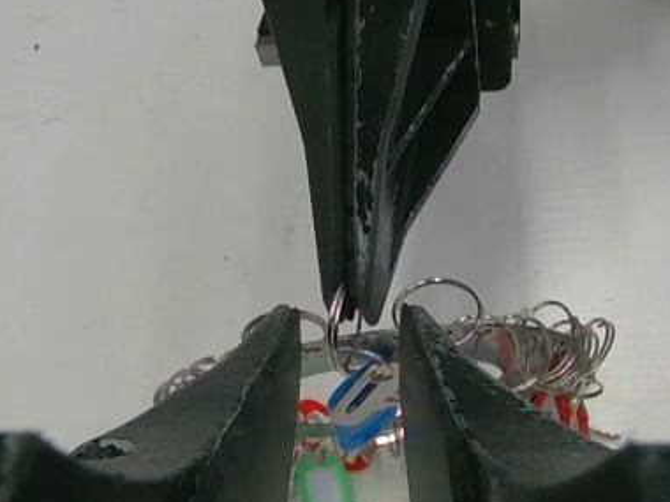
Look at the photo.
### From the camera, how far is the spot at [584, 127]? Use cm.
36.8

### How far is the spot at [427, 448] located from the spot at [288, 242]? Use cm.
30.0

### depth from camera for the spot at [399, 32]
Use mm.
147

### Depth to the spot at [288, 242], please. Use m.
0.389

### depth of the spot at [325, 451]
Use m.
0.330

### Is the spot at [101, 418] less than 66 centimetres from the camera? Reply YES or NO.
YES

